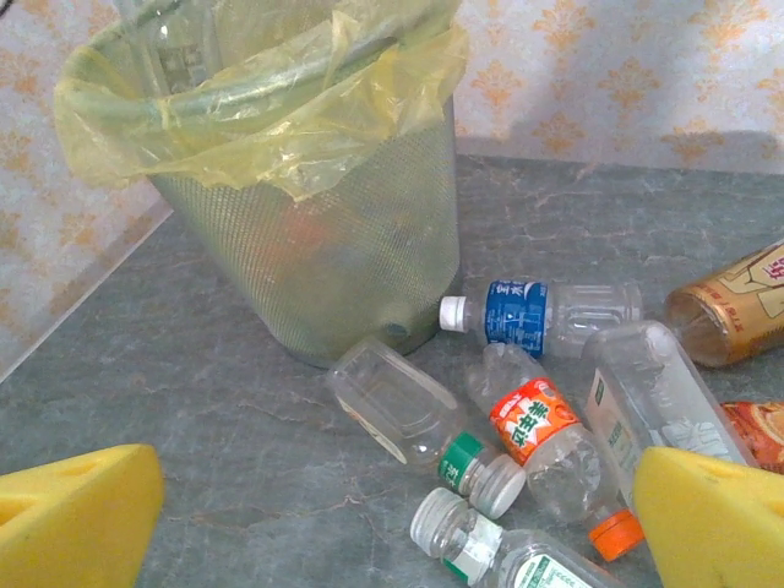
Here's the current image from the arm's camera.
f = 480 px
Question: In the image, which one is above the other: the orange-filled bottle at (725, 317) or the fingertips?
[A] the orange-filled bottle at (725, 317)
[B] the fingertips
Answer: A

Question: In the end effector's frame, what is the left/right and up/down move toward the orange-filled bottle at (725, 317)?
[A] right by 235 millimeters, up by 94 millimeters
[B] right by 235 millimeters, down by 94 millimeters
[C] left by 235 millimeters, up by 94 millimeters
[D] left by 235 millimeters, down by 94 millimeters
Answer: B

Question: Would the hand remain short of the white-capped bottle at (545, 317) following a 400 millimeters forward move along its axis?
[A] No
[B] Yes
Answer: A

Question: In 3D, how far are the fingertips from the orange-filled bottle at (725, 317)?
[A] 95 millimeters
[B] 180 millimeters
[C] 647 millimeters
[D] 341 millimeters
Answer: D

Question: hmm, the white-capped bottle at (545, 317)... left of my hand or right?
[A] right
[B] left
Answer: A

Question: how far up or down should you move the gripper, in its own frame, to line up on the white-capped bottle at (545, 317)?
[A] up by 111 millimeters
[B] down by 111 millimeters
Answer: B

